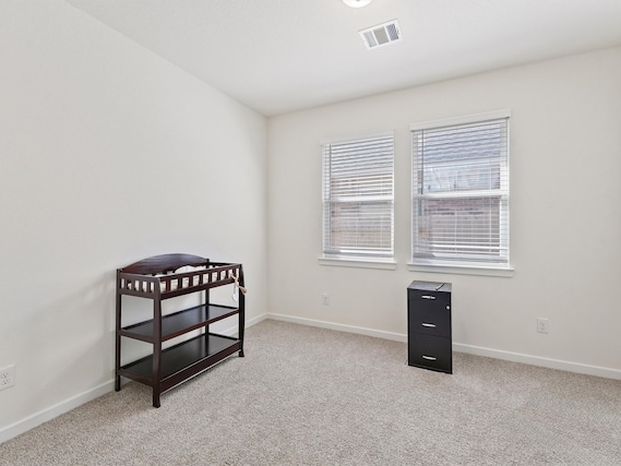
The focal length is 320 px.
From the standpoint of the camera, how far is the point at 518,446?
5.30 ft

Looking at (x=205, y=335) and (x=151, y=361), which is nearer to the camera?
(x=151, y=361)

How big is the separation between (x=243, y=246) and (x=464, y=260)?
227cm

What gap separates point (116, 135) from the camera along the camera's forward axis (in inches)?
91.6

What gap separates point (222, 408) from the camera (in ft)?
6.71

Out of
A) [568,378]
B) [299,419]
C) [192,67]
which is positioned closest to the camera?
[299,419]

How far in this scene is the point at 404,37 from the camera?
2.27 m

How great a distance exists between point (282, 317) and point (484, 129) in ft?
9.57

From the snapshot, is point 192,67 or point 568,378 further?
point 192,67

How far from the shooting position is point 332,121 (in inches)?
138

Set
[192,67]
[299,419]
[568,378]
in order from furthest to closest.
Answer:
[192,67] > [568,378] > [299,419]

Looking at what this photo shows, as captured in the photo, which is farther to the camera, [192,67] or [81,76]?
[192,67]

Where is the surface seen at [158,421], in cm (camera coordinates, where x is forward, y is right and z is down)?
(191, -89, 111)

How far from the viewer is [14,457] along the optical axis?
1.64 m

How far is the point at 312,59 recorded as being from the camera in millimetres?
2596

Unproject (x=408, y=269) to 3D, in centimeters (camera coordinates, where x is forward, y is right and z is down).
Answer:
(309, 97, 36)

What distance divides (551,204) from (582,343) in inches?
43.9

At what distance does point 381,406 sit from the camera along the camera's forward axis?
6.66ft

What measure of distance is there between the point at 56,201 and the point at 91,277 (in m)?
0.53

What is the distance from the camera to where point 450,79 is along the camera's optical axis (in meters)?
2.87

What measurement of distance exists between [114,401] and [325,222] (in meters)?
2.41

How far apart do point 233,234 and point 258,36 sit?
1858mm

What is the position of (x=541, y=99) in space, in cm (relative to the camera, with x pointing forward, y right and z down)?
(251, 190, -109)
